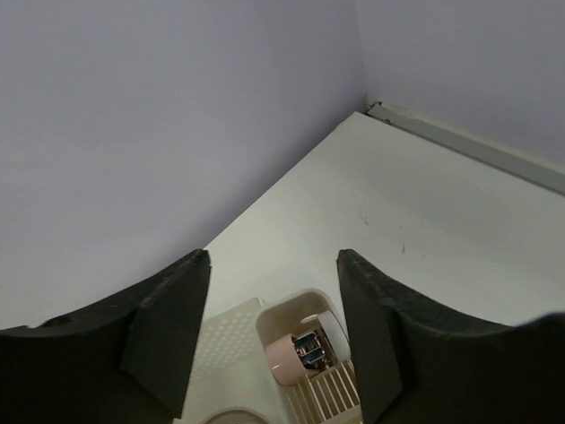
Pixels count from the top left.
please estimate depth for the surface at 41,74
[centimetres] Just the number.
26.0
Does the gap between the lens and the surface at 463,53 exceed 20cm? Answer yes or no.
yes
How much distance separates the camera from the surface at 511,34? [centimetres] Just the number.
31.6
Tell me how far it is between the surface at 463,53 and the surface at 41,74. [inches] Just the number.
15.2
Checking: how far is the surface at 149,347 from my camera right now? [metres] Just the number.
0.087
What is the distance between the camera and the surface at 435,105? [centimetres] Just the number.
43.7
